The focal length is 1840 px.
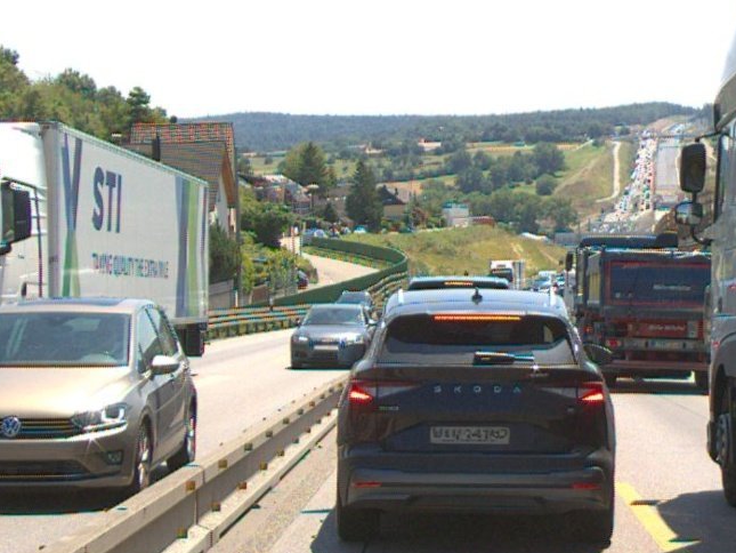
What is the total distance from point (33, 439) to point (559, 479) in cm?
552

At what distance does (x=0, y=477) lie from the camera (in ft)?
49.9

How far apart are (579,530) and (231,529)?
2.42 meters

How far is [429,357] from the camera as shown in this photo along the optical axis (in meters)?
11.2

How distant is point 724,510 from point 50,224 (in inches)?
581

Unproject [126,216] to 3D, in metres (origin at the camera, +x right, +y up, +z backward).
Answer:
(-4.06, 0.95, -31.29)

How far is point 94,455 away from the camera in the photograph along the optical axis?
591 inches

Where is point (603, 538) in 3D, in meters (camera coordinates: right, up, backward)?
(1.49, -1.59, -11.61)

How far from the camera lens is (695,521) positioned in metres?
13.1

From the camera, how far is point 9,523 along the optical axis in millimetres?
13301

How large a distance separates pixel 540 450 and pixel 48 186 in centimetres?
1670

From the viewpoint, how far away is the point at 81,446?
14938 mm

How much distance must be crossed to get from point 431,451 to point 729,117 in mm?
5166

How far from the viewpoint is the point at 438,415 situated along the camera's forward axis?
1108cm

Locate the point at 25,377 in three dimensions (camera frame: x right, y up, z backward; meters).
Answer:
(-2.86, -0.81, -15.61)

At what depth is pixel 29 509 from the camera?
14.2 metres

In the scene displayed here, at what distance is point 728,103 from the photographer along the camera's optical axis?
15.1m

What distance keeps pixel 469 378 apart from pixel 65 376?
17.8 feet
